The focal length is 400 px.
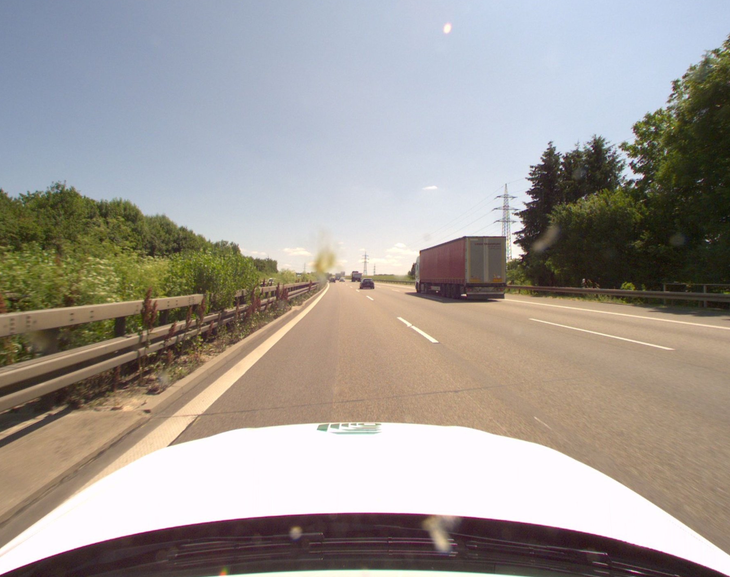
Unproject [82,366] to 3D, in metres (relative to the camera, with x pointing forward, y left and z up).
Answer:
(4.08, 3.03, -0.82)

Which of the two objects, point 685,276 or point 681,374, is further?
point 685,276

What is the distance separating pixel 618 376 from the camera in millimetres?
6313

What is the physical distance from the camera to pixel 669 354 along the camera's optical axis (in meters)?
8.05

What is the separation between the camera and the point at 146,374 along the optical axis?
5.35m

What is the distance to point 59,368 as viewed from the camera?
141 inches

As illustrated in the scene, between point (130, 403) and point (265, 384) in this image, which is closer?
point (130, 403)

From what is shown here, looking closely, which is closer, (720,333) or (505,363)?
(505,363)

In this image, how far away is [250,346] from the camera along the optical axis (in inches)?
354

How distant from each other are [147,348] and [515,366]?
5815 mm

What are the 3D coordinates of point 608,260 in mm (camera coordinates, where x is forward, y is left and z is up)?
(27095, -15960, 1848)

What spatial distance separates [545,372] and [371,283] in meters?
45.2

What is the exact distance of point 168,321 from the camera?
6937 millimetres

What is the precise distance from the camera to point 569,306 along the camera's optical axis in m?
20.4

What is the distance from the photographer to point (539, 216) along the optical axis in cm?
3906

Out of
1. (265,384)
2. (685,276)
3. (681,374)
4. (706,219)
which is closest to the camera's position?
(265,384)

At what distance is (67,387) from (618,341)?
1054 centimetres

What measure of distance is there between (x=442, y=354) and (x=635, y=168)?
3147 centimetres

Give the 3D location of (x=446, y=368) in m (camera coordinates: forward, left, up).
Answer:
(6.75, -1.33, -1.32)

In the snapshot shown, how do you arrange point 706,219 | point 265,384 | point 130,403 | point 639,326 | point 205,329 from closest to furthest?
point 130,403 < point 265,384 < point 205,329 < point 639,326 < point 706,219

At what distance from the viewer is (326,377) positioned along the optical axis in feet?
20.2

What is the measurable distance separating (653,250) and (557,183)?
17.1 m

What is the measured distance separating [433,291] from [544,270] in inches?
426
